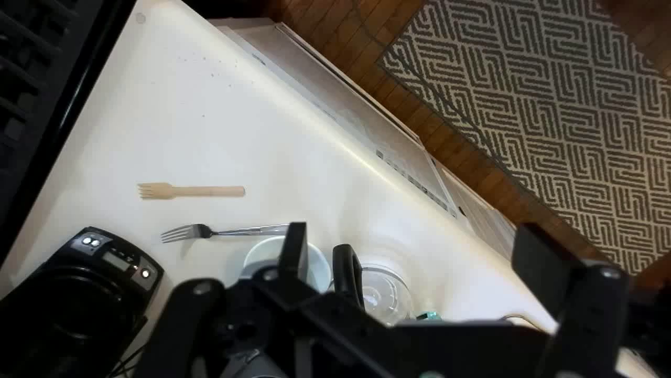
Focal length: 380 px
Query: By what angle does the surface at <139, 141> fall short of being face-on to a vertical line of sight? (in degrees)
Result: ~0 deg.
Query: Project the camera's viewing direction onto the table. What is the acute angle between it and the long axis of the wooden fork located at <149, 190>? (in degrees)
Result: ~85 deg.
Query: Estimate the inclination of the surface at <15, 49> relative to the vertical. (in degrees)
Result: ~78 deg.
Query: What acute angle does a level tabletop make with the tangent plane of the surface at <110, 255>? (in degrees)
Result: ~54 deg.
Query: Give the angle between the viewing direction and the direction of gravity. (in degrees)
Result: ~24 deg.
